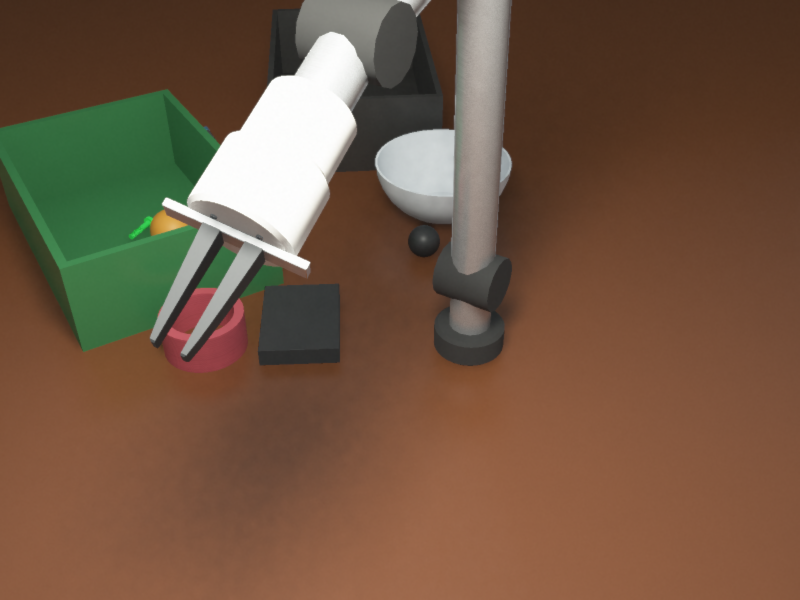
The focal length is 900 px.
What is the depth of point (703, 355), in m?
1.056
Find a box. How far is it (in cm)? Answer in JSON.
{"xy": [300, 325], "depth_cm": 106.4}
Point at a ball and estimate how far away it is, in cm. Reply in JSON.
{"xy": [424, 241], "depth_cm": 118.5}
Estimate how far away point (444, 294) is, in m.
1.011
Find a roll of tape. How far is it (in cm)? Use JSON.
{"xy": [219, 343], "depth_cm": 101.6}
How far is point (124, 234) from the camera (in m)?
1.252
